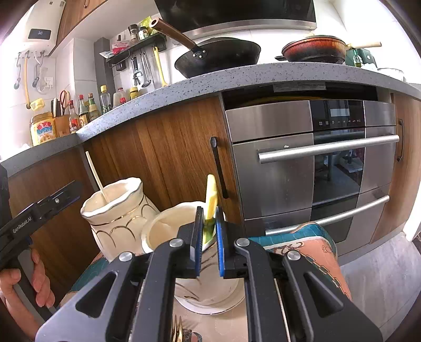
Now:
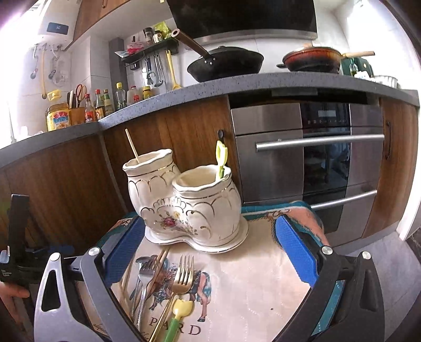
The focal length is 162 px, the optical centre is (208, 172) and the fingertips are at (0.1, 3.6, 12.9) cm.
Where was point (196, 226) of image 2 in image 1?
[179, 294]
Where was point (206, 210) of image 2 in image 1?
[190, 283]
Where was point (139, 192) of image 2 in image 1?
[102, 245]
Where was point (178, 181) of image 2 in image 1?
[148, 235]
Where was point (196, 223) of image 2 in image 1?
[179, 292]
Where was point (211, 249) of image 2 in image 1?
[203, 310]
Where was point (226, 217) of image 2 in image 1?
[220, 285]
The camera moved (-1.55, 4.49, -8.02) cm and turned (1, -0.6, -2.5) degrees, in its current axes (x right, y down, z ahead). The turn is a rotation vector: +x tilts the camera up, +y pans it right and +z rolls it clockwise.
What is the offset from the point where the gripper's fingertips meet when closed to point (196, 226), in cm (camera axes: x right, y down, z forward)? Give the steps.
Match in image 1: (179, 294)
Lens distortion: too large to triangulate
Depth by eye ≈ 19.4 cm
Right of the camera ≈ -1.4 cm
Down from the camera ≈ 6.8 cm
From the fingertips = (right, down, depth) - fingertips = (-1.4, 6.8, 19.4) - (0.1, 3.6, 12.9) = (-1.5, 3.2, 6.5) cm
Between the fingers? no
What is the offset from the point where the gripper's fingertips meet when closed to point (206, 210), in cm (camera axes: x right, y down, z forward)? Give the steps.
Match in image 1: (190, 283)
Lens distortion: too large to triangulate
Depth by eye ≈ 18.6 cm
Right of the camera = (x - centre x) * depth / focal length = (206 - 208) * 18.6 / 162 = -0.2 cm
Down from the camera = (y - centre y) * depth / focal length = (210 - 172) * 18.6 / 162 = 4.4 cm
From the fingertips = (right, down, depth) - fingertips = (-0.2, 4.4, 18.6) - (0.1, 3.6, 12.9) = (-0.3, 0.8, 5.7) cm
Between the fingers? no
